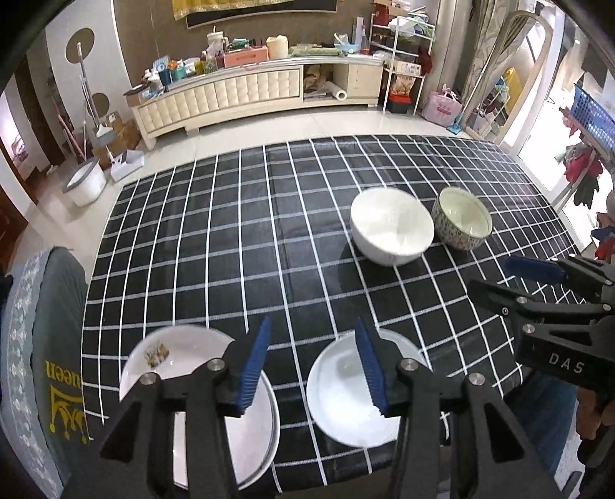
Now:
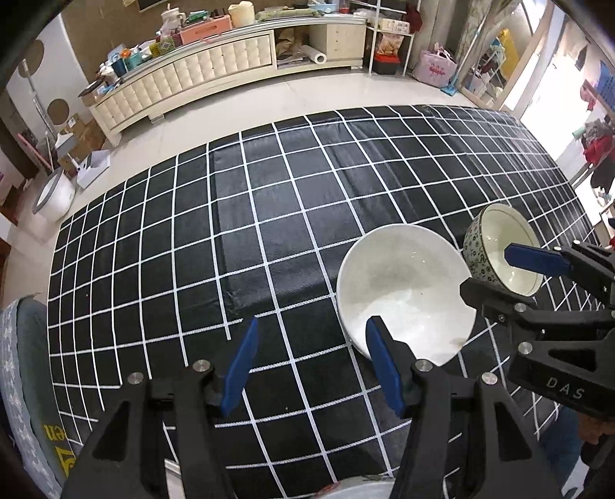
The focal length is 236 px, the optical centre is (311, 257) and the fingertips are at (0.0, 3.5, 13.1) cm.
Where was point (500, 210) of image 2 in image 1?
[463, 194]
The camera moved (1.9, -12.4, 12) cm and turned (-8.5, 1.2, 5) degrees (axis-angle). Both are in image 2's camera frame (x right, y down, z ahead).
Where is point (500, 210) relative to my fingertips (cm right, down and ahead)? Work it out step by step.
Same point in image 1: (463, 194)
Lens distortion: too large to triangulate
Estimated depth ≈ 19.0 cm
Right of the camera ≈ 20.5 cm
Down from the camera ≈ -5.1 cm
From the fingertips = (right, down, depth) − fingertips = (20.5, -5.1, 19.0) − (0.0, 3.5, 13.1) = (20.5, -8.6, 5.9) cm
Between the fingers? no
